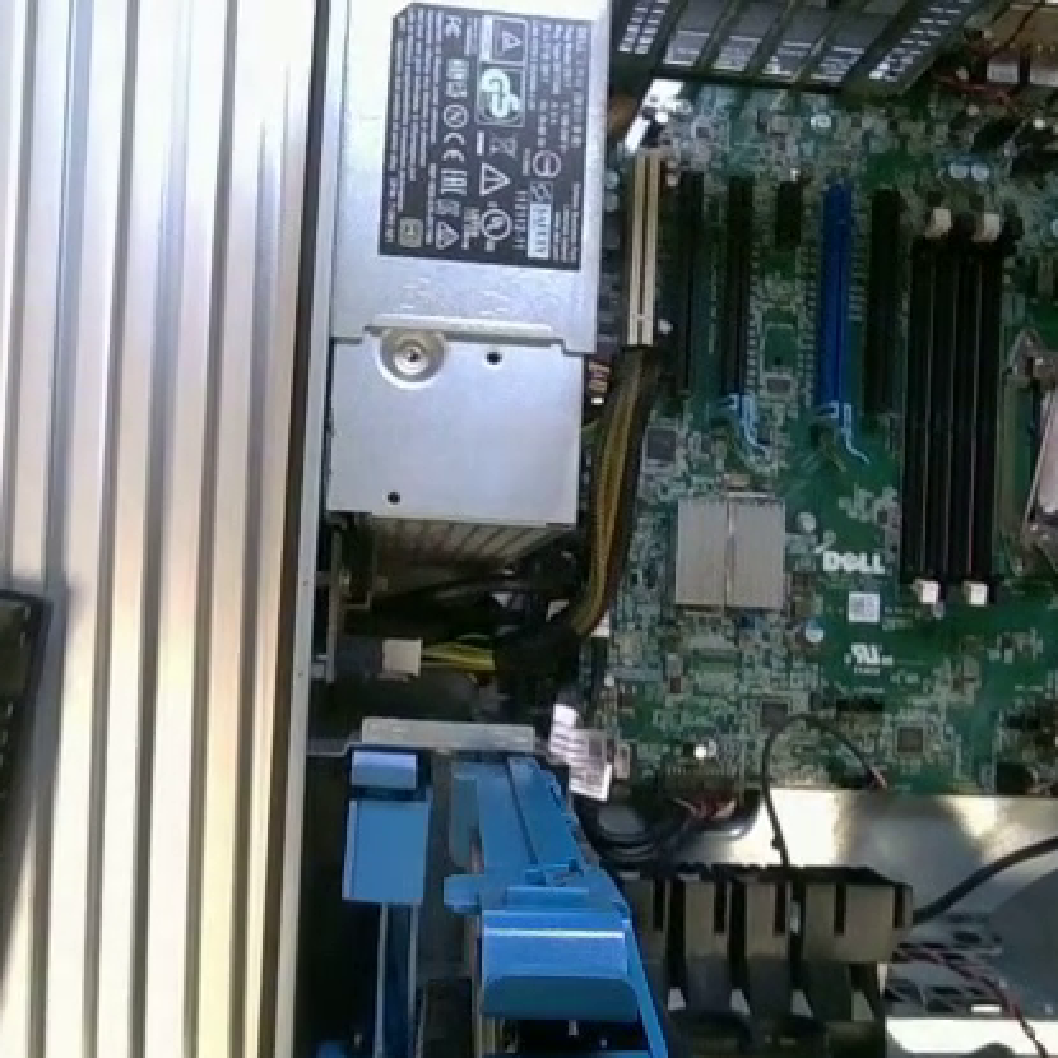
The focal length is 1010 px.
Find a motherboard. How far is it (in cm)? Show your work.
Pixel: (959, 472)
Edges: (935, 791), (948, 79)
Span in the image = √((948 - 935)² + (791 - 79)²) = 712 px
Real span ≈ 29.1 cm
Depth = focal length × real span / span in the image = 1010 × 29.1 / 712 = 41.3 cm
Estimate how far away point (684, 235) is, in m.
0.40
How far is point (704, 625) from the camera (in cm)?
39.7
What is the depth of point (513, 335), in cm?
24.5
